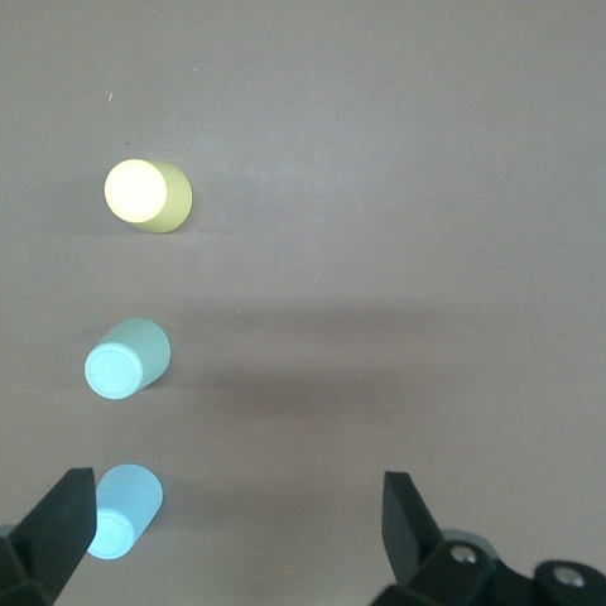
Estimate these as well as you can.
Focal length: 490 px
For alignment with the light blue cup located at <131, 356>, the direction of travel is left.
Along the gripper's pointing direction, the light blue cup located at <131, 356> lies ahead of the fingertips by 30.1 cm.
